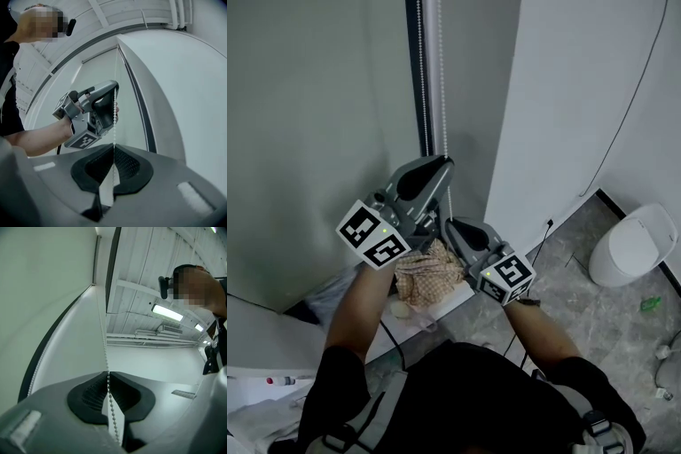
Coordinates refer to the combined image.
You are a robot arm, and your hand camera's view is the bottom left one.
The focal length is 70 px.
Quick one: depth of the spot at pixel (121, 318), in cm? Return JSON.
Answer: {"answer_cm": 179.2}
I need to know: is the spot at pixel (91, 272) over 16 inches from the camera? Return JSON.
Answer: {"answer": true}
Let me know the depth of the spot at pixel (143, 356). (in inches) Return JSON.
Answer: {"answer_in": 84.7}
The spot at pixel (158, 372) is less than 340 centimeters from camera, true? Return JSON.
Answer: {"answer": true}
